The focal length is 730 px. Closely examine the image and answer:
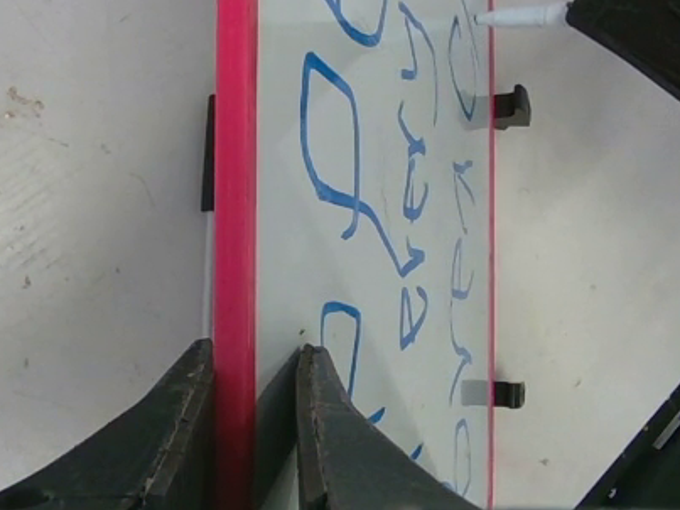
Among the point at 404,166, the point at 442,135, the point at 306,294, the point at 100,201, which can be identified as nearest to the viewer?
the point at 306,294

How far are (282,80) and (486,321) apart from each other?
0.227m

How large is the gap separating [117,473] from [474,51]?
0.990 feet

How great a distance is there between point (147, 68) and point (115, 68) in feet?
0.047

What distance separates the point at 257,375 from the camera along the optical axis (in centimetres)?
12.8

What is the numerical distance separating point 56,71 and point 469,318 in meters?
0.205

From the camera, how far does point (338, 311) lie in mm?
169

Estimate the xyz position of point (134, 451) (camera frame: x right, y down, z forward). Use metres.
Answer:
(-0.025, 0.024, 0.086)

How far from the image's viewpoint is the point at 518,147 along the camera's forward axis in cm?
42.4

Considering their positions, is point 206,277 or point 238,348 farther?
point 206,277

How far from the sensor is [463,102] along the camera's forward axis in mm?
313

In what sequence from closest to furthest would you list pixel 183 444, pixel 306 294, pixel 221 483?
1. pixel 183 444
2. pixel 221 483
3. pixel 306 294

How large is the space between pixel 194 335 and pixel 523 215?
203 millimetres

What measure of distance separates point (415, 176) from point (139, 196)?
0.138 m

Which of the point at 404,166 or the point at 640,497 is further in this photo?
the point at 640,497

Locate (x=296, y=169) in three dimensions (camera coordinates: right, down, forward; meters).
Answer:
(-0.009, -0.017, 0.149)

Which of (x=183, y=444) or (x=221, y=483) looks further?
(x=221, y=483)

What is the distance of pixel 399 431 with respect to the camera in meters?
0.212

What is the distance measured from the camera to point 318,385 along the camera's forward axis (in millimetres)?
115

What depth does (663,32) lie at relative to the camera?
28.1 cm

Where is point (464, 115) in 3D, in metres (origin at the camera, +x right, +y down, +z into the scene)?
(0.052, -0.059, 0.317)

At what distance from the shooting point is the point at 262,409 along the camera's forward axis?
5.08 inches

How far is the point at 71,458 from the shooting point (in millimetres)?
86
